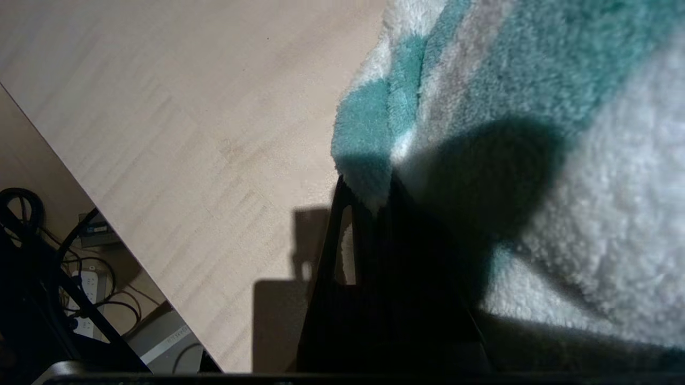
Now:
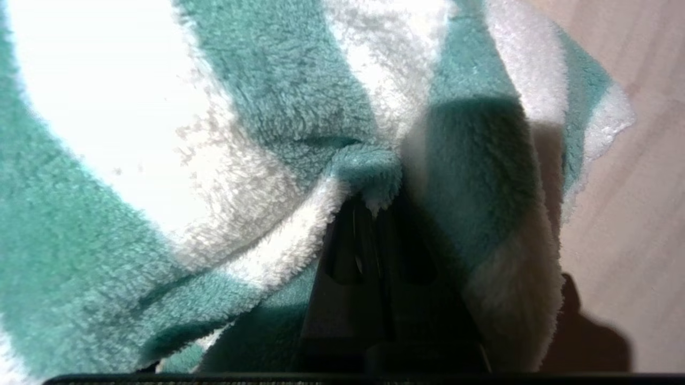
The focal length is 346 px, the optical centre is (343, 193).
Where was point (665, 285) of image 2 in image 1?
out of view
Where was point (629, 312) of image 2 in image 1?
out of view
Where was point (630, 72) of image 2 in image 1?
out of view
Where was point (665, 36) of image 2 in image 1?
out of view
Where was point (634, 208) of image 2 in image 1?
out of view
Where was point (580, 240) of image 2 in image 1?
out of view
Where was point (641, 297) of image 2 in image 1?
out of view
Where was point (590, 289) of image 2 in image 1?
out of view
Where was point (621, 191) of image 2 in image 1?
out of view
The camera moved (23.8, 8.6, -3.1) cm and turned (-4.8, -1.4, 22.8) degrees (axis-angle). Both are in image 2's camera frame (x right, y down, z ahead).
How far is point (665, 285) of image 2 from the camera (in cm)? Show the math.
Match in image 1: out of view, so can't triangulate
Depth by eye ~ 13.6 cm
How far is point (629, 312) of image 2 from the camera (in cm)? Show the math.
Match in image 1: out of view, so can't triangulate
Depth by eye ~ 14.0 cm
